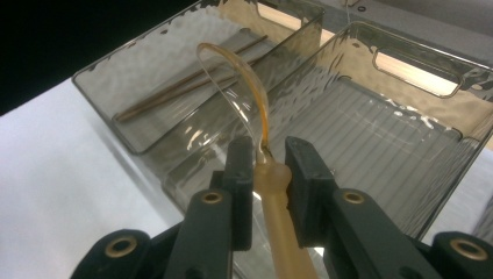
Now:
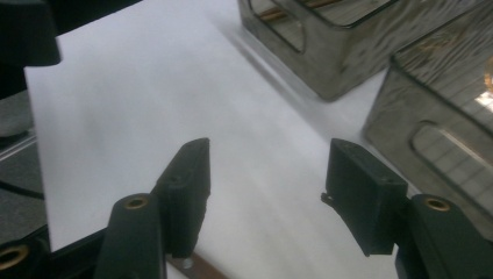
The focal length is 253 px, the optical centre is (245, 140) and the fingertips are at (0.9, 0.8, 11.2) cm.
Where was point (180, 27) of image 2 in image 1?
[59, 128]
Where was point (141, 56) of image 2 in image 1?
[20, 163]
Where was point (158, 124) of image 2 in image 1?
[31, 236]
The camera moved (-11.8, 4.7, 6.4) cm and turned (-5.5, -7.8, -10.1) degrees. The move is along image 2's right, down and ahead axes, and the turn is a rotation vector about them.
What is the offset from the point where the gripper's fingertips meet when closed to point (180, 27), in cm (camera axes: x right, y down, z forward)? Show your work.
In image 1: (59, 128)
Lens distortion: small
With the camera's turn undone = (59, 128) rotated by (5.5, 7.8, 10.1) degrees = (112, 78)
Disparity in x = 112 - 180 = -68 px
Pixels from centre = 112 - 245 = -133 px
Depth = (focal length · move right - pixels from centre · move ahead) / disparity = (253 · (-11.8) - (-133) · 6.4) / (-68) = (-2985.4 - (-851.2)) / (-68) = -2134.2 / (-68) = 31.4 cm
Right of the camera = (x - centre x) · depth / focal length = (180 - 245) · 31.4 / 253 = -8.1 cm
Down from the camera = (y - centre y) · depth / focal length = (27 - 140) · 31.4 / 253 = -14.0 cm
Offset = (right, down, depth) - fingertips = (-8.1, -14.0, 31.4) - (0.9, 0.8, 11.2) = (-9.0, -14.8, 20.2) cm
Between the fingers? no
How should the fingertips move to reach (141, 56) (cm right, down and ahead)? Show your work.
In image 1: (20, 163)
Lens distortion: small
With the camera's turn undone = (20, 163) rotated by (5.5, 7.8, 10.1) degrees = (76, 105)
Disparity in x = 76 - 141 = -65 px
Pixels from centre = 76 - 245 = -169 px
Depth = (focal length · move right - pixels from centre · move ahead) / disparity = (253 · (-11.8) - (-169) · 6.4) / (-65) = (-2985.4 - (-1081.6)) / (-65) = -1903.8 / (-65) = 29.3 cm
Right of the camera = (x - centre x) · depth / focal length = (141 - 245) · 29.3 / 253 = -12.0 cm
Down from the camera = (y - centre y) · depth / focal length = (56 - 140) · 29.3 / 253 = -9.7 cm
Offset = (right, down, depth) - fingertips = (-12.0, -9.7, 29.3) - (0.9, 0.8, 11.2) = (-12.9, -10.5, 18.1) cm
Between the fingers? no
